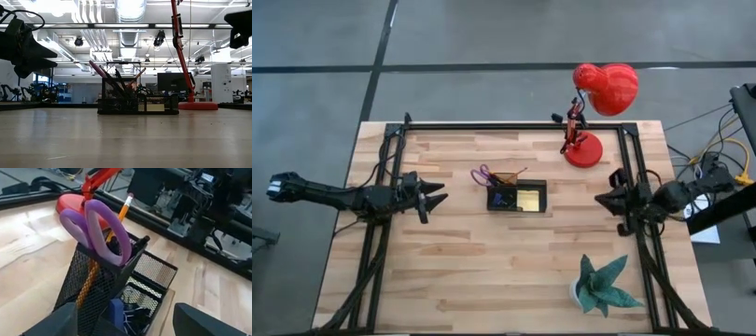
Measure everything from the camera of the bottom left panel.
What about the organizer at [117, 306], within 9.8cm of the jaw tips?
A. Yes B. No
B
